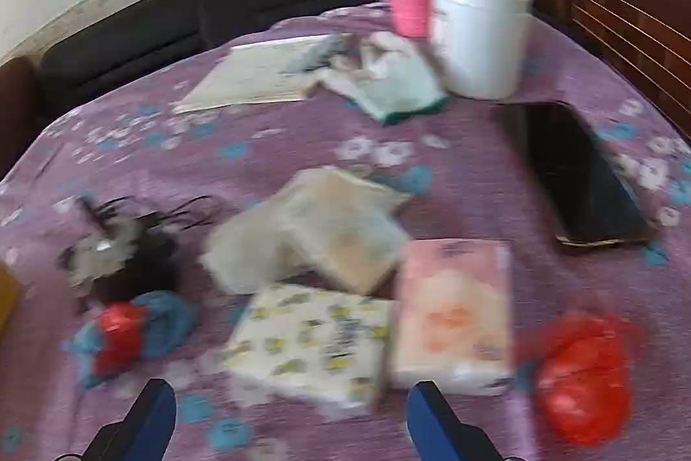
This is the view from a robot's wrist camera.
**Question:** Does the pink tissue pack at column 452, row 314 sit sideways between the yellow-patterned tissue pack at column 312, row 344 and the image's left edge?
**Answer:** no

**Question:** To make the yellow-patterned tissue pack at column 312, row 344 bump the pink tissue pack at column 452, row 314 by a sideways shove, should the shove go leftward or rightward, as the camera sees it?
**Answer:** rightward

